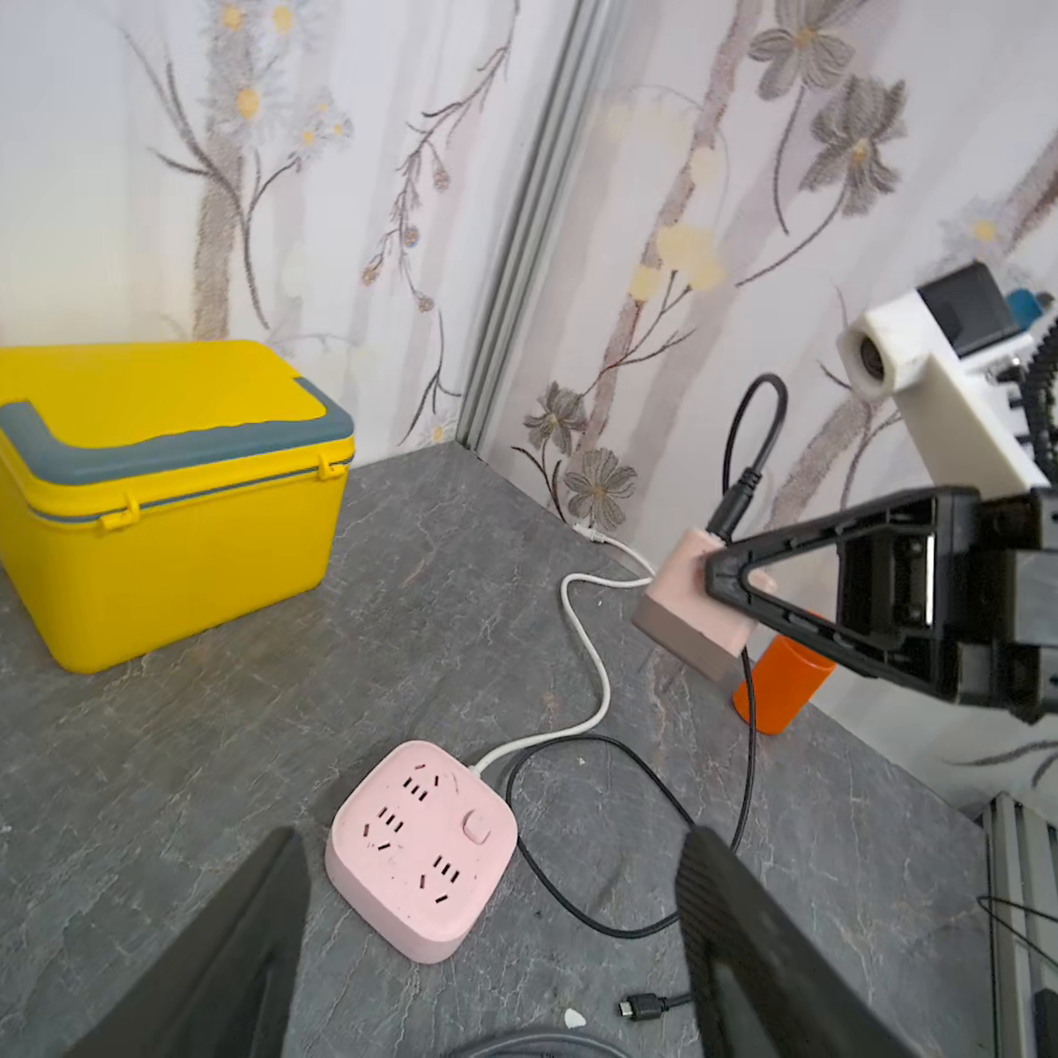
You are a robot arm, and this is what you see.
The span of the pink power strip from edge to edge is 98 millimeters.
In this image, the depth of the pink power strip is roughly 360 millimeters.
